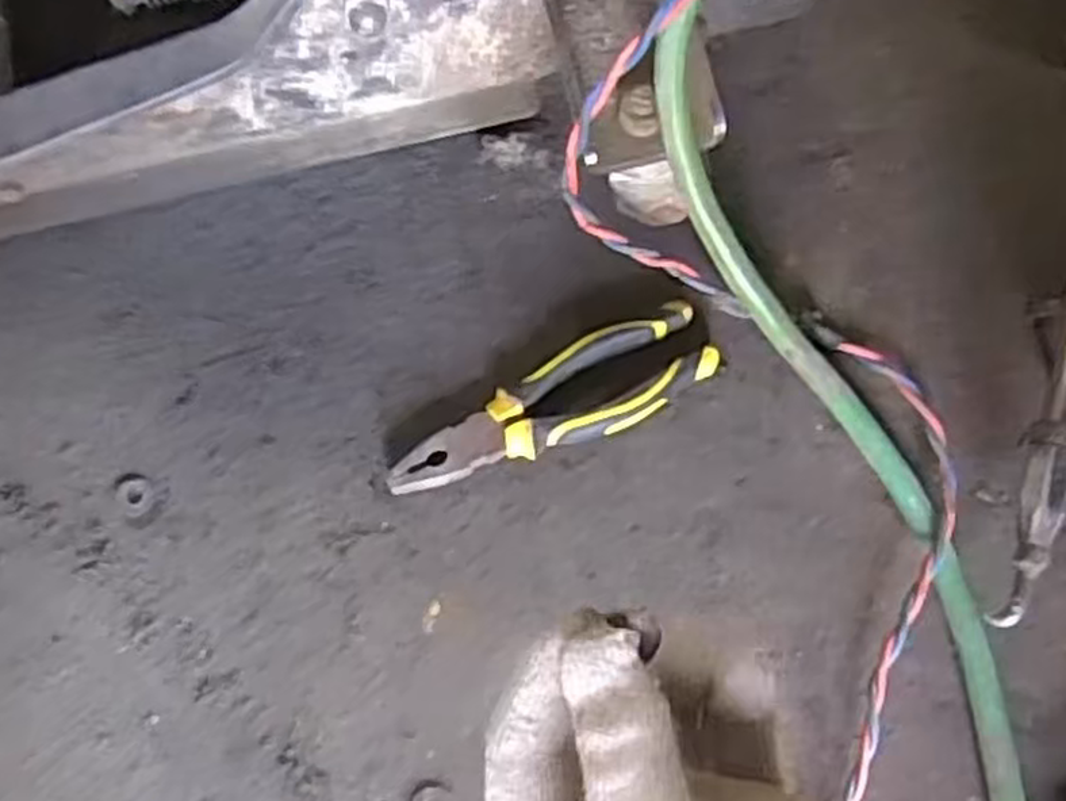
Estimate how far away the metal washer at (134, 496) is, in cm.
57.0
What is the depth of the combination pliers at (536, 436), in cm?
57.0
